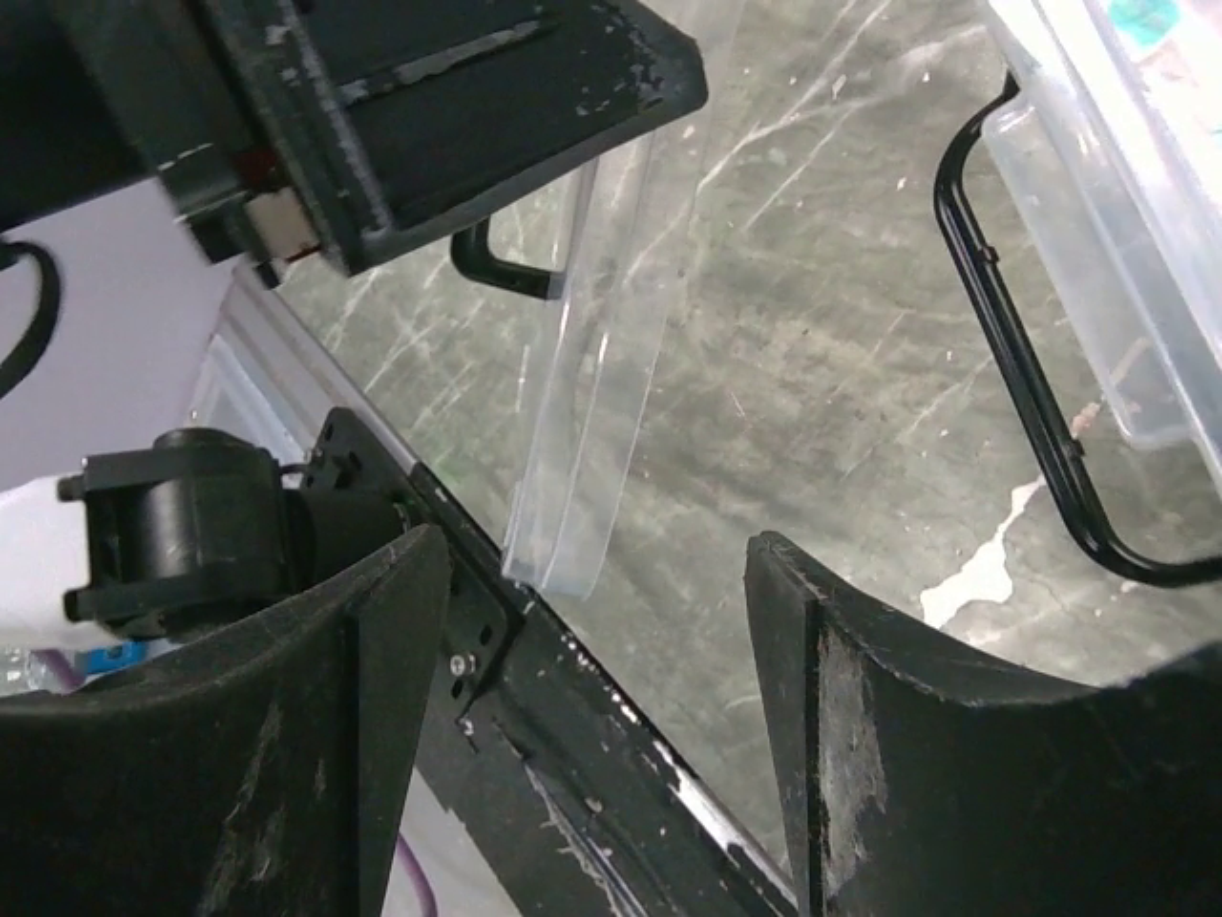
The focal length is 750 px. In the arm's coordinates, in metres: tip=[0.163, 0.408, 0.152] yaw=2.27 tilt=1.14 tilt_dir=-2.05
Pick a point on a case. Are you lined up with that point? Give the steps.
Case: pixel (1127, 213)
Spot straight below the gripper: (879, 537)
Gap right in the picture ≈ 0.088 m
Gap up in the picture ≈ 0.049 m
Picture right, in the arm's axes = (cos(yaw), sin(yaw)) = (cos(2.27), sin(2.27)) = (-0.644, 0.765)
Picture up, in the arm's axes = (-sin(yaw), cos(yaw)) = (-0.765, -0.644)
Move = gap right · picture right + gap up · picture up = 0.088 · (-0.644, 0.765) + 0.049 · (-0.765, -0.644) = (-0.094, 0.036) m
Target = tip + move = (0.163, 0.408) + (-0.094, 0.036) = (0.069, 0.444) m
Length of the move = √((-0.094)² + 0.036²) = 0.101 m
Lined up (within 0.02 m)? 0.101 ≥ 0.02, so no
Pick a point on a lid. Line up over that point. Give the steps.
Lid: pixel (594, 383)
Spot straight below the gripper: (879, 537)
Gap right in the picture ≈ -0.127 m
Gap up in the picture ≈ 0.069 m
Picture right, in the arm's axes = (cos(yaw), sin(yaw)) = (cos(2.27), sin(2.27)) = (-0.644, 0.765)
Picture up, in the arm's axes = (-sin(yaw), cos(yaw)) = (-0.765, -0.644)
Move = gap right · picture right + gap up · picture up = -0.127 · (-0.644, 0.765) + 0.069 · (-0.765, -0.644) = (0.029, -0.142) m
Target = tip + move = (0.163, 0.408) + (0.029, -0.142) = (0.192, 0.266) m
Length of the move = √(0.029² + (-0.142)²) = 0.145 m
Lined up before moving (within 0.02 m)? 0.145 ≥ 0.02, so no
